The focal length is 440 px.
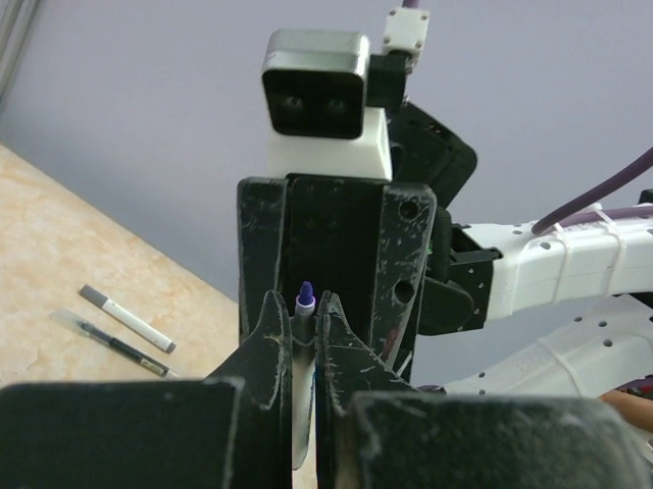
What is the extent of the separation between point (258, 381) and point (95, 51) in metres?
0.76

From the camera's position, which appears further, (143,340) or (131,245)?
(131,245)

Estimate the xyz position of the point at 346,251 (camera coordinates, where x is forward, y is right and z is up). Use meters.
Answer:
(0.194, 0.008, -0.003)

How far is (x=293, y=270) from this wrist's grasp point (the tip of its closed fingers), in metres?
0.05

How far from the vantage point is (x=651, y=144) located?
2.045 feet

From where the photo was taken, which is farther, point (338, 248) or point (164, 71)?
point (164, 71)

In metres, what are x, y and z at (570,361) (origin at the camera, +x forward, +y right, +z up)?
(0.383, 0.208, -0.100)

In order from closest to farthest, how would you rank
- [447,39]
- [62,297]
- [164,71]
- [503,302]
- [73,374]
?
1. [503,302]
2. [73,374]
3. [62,297]
4. [447,39]
5. [164,71]

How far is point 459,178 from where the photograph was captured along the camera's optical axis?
0.28 m

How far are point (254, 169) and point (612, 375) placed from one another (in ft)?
1.72

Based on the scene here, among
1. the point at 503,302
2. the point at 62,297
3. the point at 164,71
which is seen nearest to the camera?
the point at 503,302

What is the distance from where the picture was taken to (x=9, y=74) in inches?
26.78

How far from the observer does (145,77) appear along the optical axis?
26.38 inches

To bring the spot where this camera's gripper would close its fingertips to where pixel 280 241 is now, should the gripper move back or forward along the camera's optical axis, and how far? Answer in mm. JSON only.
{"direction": "forward", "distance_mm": 35}

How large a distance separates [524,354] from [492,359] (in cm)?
34.0

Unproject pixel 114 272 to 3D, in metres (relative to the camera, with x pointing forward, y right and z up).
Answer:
(0.547, -0.270, -0.036)

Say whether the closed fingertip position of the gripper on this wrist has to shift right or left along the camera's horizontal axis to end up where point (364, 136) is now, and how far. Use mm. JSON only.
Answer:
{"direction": "right", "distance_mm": 24}

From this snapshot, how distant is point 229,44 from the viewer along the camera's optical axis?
646mm

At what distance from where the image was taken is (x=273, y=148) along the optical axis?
20.2 centimetres

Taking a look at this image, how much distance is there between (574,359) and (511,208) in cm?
32.7

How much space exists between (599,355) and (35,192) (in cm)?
68.5

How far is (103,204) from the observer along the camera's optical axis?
730mm

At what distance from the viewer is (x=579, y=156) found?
639 millimetres

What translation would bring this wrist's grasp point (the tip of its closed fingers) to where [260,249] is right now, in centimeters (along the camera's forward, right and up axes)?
(3.5, -2.1, 1.7)

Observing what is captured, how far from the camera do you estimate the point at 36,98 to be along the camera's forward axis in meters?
0.69

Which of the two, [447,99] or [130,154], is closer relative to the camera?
[447,99]

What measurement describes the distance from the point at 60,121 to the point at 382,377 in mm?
798
